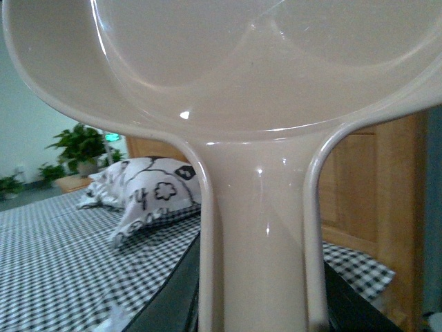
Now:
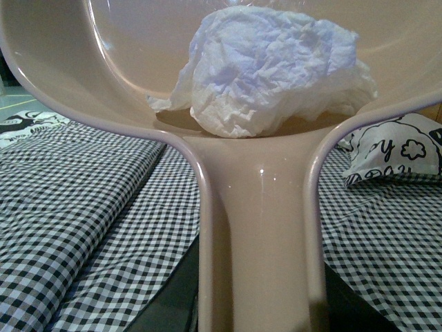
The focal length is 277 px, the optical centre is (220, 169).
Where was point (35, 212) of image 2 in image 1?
out of view
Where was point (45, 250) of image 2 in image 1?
out of view
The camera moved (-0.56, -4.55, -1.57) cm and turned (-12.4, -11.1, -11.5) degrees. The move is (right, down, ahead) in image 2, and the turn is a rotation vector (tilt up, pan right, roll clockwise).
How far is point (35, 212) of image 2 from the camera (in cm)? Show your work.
In image 1: out of view, so can't triangulate
Estimated depth ≈ 58.5 cm
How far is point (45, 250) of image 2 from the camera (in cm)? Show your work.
In image 1: out of view, so can't triangulate
Estimated depth ≈ 48.2 cm
